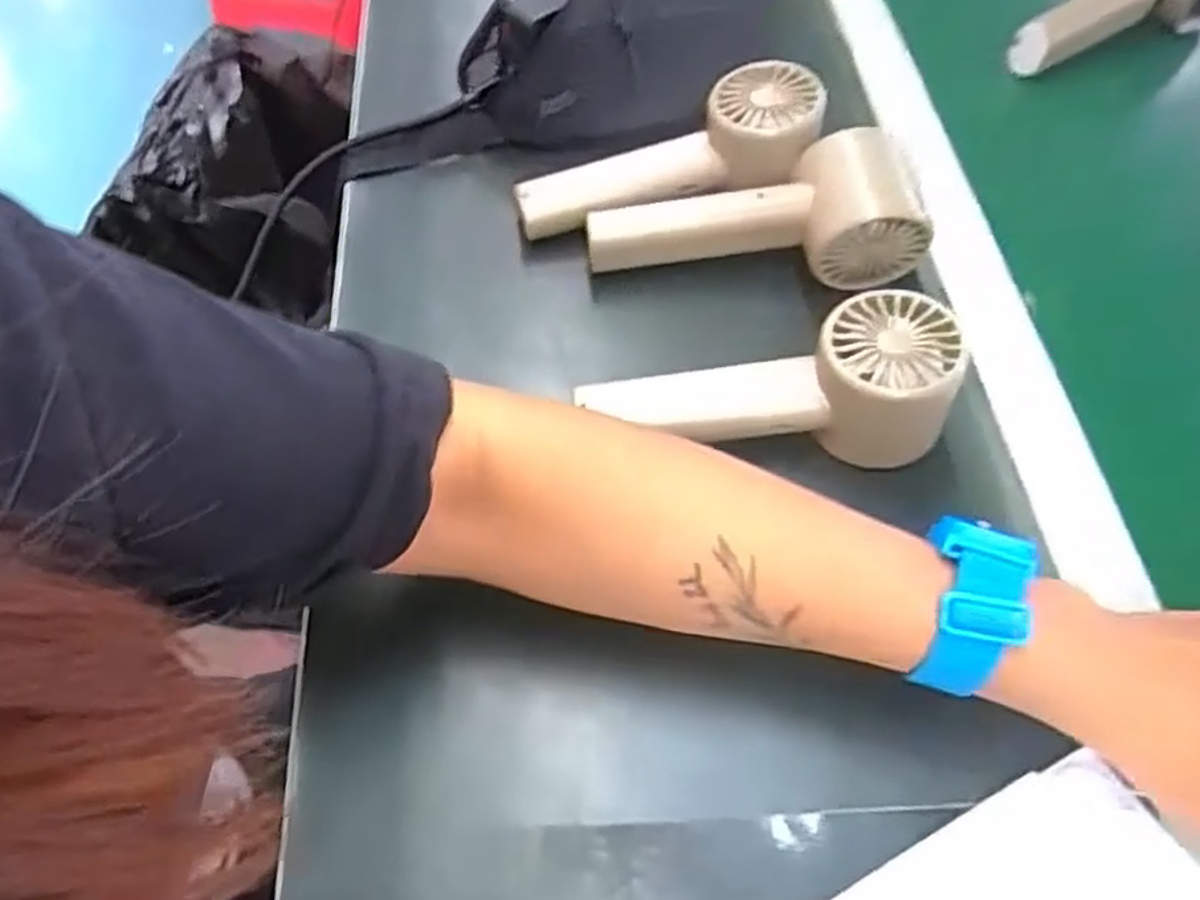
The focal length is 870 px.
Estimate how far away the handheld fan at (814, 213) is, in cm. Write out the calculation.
Edges: (593, 273), (909, 167)
Real size ≈ 16.7 cm
Size in pixels = √((909 - 593)² + (273 - 167)²) = 333 px
Depth = focal length · real size / size in pixels = 870 · 16.7 / 333 = 43.6 cm
